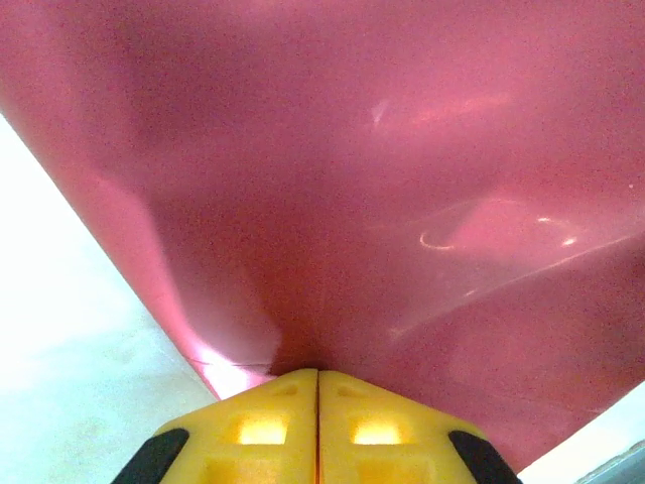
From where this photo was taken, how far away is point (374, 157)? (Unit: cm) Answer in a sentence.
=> That's 8.7 centimetres.
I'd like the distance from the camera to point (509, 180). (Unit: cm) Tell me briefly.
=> Roughly 10.2 centimetres from the viewpoint.
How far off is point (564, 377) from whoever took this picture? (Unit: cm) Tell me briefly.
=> 12.9 centimetres or so.
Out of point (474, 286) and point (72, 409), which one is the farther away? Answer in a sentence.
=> That's point (474, 286).
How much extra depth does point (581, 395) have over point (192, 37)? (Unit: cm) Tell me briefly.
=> Around 6.1 centimetres deeper.
